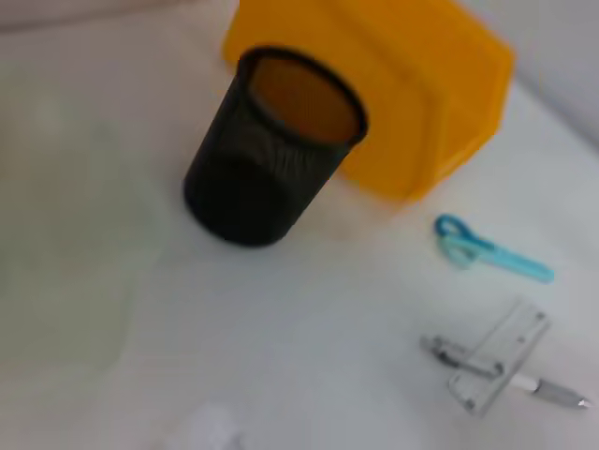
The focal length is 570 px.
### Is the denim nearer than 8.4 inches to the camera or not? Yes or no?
Not visible

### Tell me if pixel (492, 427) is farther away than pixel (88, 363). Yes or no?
Yes

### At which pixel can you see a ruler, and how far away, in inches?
(502, 351), 16.3 inches

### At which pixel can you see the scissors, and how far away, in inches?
(491, 254), 18.8 inches

